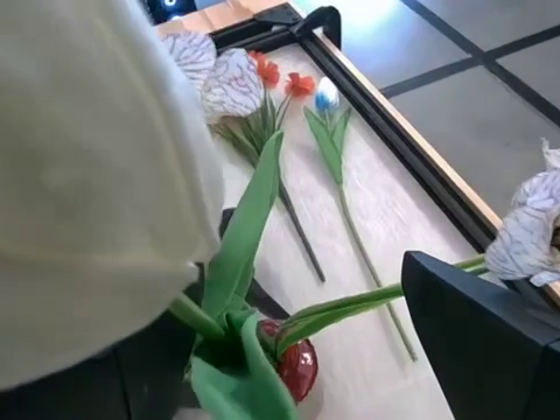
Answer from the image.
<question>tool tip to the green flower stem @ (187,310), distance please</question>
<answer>roughly 38 mm</answer>
